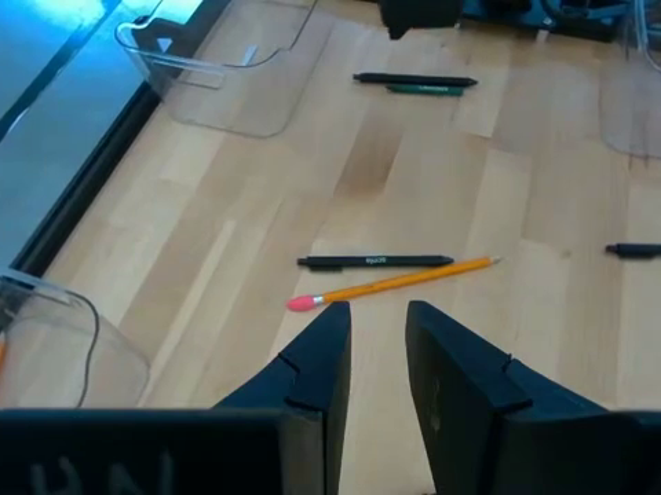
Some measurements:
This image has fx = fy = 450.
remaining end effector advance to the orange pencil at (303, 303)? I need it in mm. About 265 millimeters.
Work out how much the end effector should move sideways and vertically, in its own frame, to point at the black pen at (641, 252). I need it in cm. Aligning the claw with the black pen at (641, 252) in the end effector's frame takes 26.9 centimeters to the right and 8.4 centimeters down.
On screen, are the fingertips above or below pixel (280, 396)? In the photo, the fingertips are above pixel (280, 396).
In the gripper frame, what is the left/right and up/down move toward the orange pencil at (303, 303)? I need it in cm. You'd move 4.1 centimeters to the left and 12.5 centimeters down.
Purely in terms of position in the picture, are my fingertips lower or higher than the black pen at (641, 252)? In the picture, the fingertips appear lower than the black pen at (641, 252).
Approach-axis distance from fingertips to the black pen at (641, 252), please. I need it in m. About 0.288 meters along the axis.
